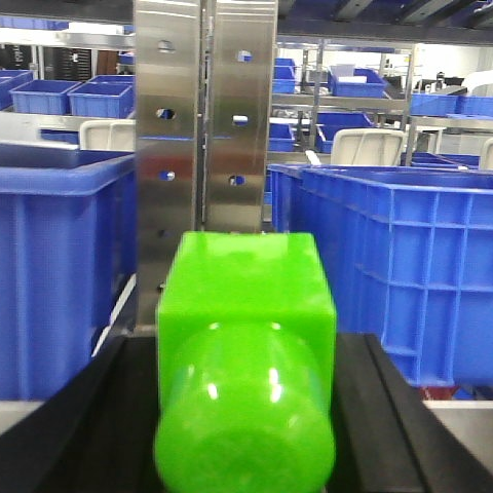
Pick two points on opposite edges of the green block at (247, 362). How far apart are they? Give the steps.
True size: about 3.0 cm
Edges: (158, 361), (333, 363)
Apparent size = sqrt((333 - 158)^2 + (363 - 361)^2) = 175 px
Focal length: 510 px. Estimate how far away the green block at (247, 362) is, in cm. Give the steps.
Distance from the camera = focal length * true size / apparent size = 510 * 3.0 / 175 = 8.7 cm
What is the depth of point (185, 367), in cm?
8.3
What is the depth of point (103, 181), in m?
0.36
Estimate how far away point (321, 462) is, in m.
0.08
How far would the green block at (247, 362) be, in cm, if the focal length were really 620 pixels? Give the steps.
Distance from the camera = focal length * true size / apparent size = 620 * 3.0 / 175 = 10.6 cm
